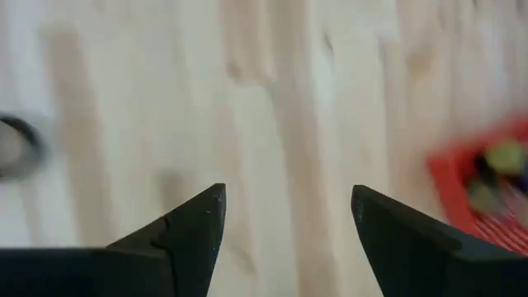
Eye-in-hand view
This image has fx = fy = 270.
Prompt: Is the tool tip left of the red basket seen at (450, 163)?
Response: Yes.

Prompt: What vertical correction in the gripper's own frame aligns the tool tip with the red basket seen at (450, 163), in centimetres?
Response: Move 5.2 centimetres down.

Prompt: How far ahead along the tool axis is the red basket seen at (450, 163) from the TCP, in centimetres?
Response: 15.2 centimetres more.

